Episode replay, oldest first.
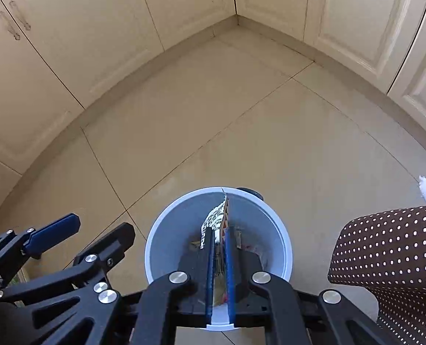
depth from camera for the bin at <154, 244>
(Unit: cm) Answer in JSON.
{"value_cm": 38.5}

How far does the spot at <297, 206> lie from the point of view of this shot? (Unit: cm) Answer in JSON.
{"value_cm": 61.8}

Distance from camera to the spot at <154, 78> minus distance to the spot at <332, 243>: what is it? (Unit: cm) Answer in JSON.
{"value_cm": 37.9}

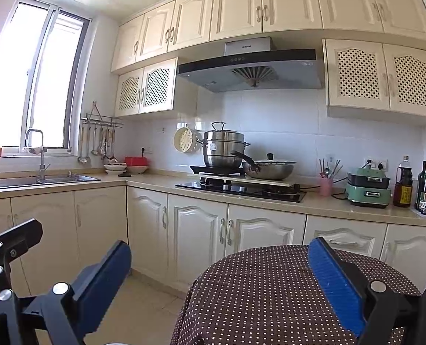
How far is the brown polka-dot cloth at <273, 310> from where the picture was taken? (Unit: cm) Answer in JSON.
{"value_cm": 35.5}

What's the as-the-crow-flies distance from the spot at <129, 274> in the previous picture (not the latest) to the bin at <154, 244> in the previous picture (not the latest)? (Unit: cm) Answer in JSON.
{"value_cm": 33.3}

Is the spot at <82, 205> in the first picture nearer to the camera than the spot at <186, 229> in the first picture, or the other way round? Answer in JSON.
{"value": "spot at <186, 229> in the first picture"}

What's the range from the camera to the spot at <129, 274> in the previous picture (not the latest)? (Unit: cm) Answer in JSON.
{"value_cm": 61.5}

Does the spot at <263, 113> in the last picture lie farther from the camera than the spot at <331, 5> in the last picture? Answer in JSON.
{"value": true}

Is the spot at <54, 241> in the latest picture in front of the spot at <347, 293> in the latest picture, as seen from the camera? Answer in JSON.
{"value": false}

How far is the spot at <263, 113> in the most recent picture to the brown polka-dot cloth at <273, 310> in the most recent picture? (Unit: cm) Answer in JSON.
{"value_cm": 146.1}

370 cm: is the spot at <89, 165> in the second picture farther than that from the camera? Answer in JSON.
{"value": false}

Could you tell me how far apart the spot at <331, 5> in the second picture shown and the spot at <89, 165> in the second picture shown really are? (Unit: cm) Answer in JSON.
{"value_cm": 218.7}

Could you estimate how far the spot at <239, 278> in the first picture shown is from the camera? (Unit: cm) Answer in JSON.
{"value_cm": 7.7}

